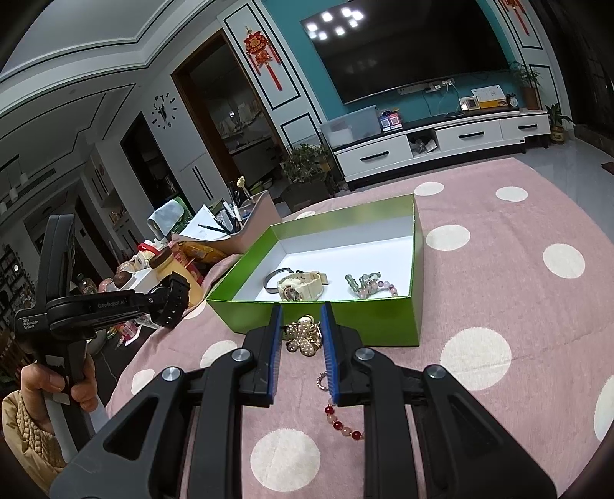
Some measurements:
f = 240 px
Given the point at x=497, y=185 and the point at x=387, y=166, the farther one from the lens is the point at x=387, y=166.
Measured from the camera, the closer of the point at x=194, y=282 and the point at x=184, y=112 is the point at x=194, y=282.
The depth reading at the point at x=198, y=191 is 2.90 m.
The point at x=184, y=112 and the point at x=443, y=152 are 2.77 m apart.
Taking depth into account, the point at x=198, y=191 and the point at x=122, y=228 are 1.89 m apart.
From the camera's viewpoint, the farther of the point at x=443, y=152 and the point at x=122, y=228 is the point at x=122, y=228.
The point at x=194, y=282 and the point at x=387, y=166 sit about 1.70 m from each other.
